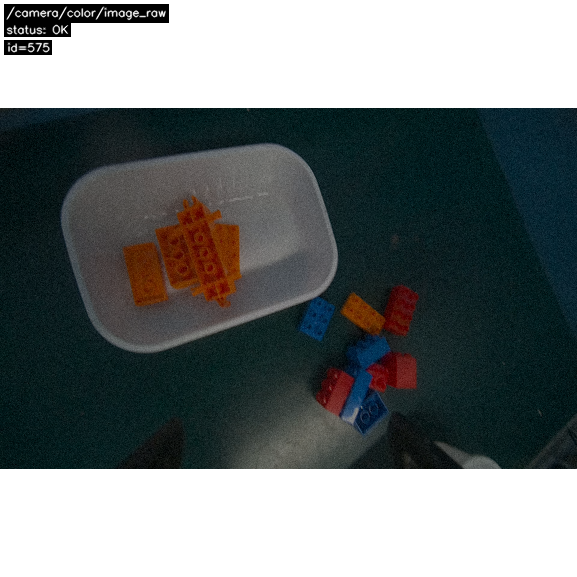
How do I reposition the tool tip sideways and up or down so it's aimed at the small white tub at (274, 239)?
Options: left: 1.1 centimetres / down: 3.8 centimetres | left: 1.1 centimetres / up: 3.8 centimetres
left: 1.1 centimetres / up: 3.8 centimetres

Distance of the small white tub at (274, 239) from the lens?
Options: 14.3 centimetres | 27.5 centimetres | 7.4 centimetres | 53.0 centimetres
27.5 centimetres

